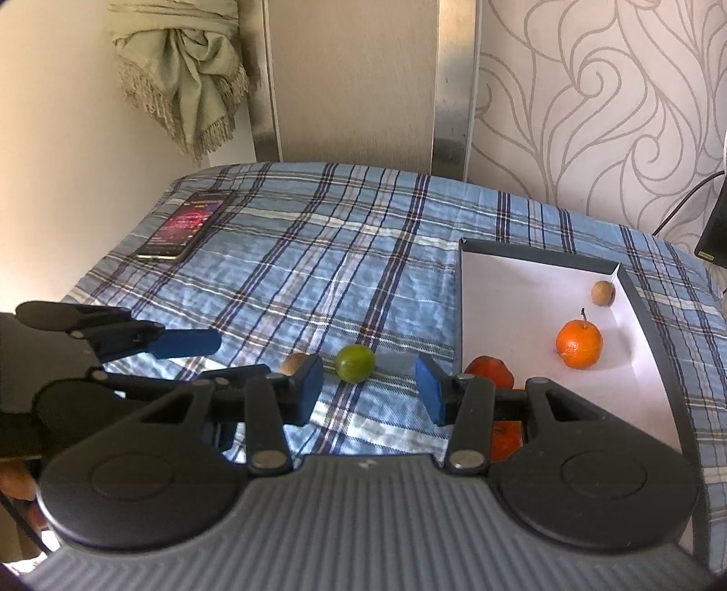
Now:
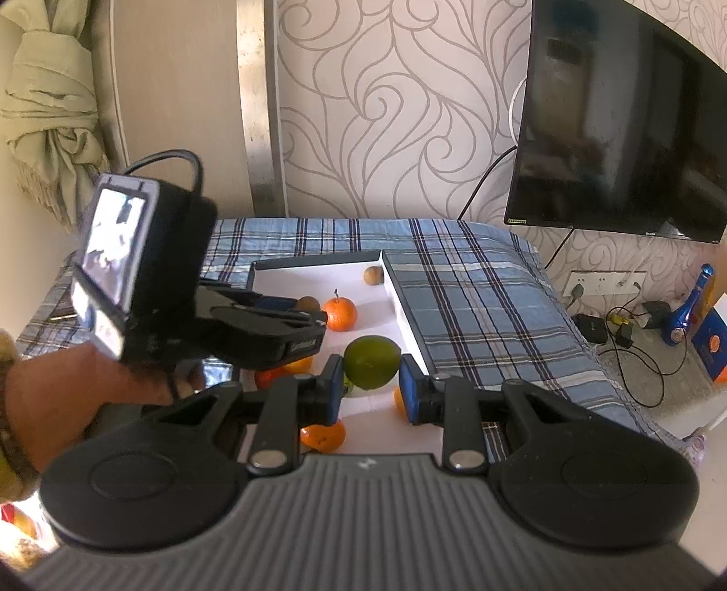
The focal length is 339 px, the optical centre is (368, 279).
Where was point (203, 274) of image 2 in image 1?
[370, 237]
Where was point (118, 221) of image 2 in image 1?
moved
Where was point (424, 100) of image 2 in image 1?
[642, 90]
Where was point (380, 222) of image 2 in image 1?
[590, 221]
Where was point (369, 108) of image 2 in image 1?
[584, 81]
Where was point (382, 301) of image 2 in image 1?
[612, 330]
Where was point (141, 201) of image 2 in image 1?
moved
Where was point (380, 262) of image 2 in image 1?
[613, 278]
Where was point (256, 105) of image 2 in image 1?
[459, 38]
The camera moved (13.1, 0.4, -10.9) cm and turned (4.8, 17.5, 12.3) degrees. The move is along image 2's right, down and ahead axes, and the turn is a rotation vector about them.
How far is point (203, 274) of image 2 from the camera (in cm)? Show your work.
In image 1: (370, 237)
Lens distortion: too large to triangulate
Depth by eye ≈ 45.6 cm
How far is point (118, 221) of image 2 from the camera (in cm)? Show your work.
In image 1: it moved, so can't triangulate
Depth by eye ≈ 11.8 cm
